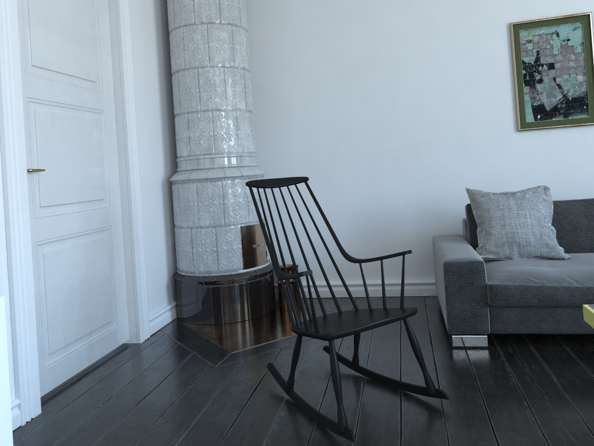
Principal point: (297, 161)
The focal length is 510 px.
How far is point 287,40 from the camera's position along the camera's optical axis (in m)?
4.18

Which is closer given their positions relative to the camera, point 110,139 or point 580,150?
point 110,139

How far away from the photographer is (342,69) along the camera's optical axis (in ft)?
13.4

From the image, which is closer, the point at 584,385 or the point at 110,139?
the point at 584,385

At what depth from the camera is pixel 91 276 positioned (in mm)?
2947

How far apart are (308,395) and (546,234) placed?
1.78 meters

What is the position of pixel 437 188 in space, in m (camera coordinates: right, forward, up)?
(1.08, 3.94, -0.20)

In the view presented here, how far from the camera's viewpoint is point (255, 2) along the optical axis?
13.9ft

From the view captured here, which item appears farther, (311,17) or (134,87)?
(311,17)

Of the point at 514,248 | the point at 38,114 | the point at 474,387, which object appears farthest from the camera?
the point at 514,248

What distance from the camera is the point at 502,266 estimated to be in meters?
3.03

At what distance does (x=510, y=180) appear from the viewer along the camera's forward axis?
3.84 meters

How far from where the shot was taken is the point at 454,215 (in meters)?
3.92

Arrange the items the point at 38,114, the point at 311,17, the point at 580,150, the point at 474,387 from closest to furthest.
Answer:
the point at 474,387 < the point at 38,114 < the point at 580,150 < the point at 311,17

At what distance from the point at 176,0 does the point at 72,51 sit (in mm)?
1070

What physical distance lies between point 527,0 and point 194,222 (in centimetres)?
295

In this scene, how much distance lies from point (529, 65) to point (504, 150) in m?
0.66

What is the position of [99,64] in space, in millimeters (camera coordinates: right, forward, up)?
(-1230, 3180, 605)

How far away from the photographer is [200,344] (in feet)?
10.4

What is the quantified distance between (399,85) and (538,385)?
236 centimetres

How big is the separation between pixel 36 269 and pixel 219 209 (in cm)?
133

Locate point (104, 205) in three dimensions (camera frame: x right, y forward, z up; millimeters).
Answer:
(-1178, 3130, -268)

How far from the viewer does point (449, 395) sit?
226cm
